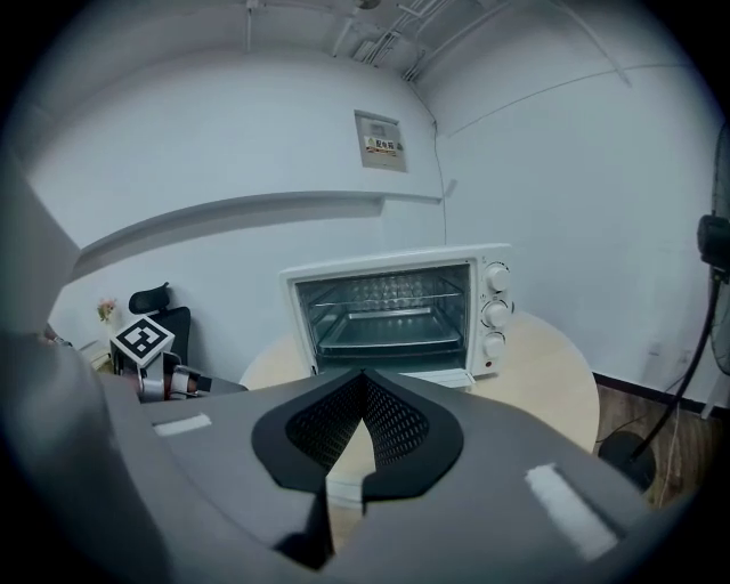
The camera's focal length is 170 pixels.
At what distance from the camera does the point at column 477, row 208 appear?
approximately 119.6 centimetres
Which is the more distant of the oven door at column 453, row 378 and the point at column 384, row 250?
the point at column 384, row 250
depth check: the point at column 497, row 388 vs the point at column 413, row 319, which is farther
the point at column 413, row 319
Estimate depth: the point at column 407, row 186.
approximately 126.4 centimetres
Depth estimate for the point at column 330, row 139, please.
approximately 96.2 centimetres
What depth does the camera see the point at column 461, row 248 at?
approximately 25.3 centimetres
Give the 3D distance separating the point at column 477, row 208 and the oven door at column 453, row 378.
approximately 143.1 centimetres
